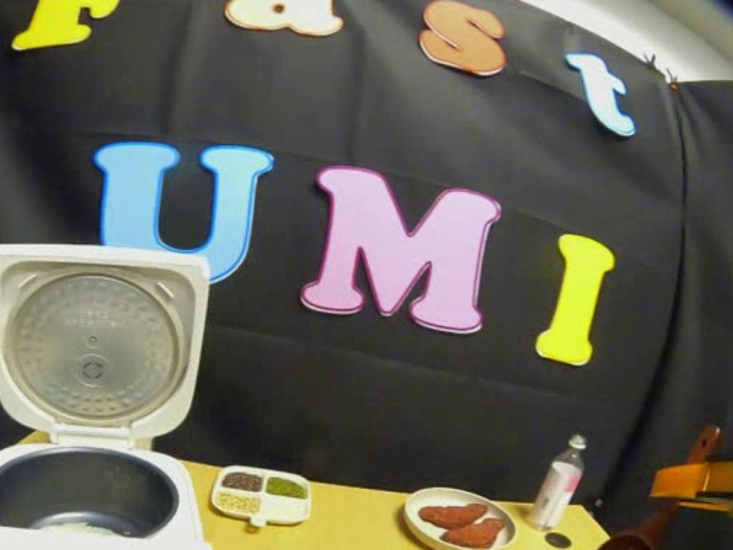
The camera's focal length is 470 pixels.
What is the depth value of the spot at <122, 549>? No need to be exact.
23 cm

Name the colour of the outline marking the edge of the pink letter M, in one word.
Purple

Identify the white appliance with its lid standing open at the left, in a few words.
a rice cooker

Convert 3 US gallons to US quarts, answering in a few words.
12 US quarts

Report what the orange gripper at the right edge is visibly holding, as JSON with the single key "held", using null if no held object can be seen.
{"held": null}

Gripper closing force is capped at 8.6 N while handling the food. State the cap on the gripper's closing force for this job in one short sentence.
The gripper's closing force is capped at 8.6 N.

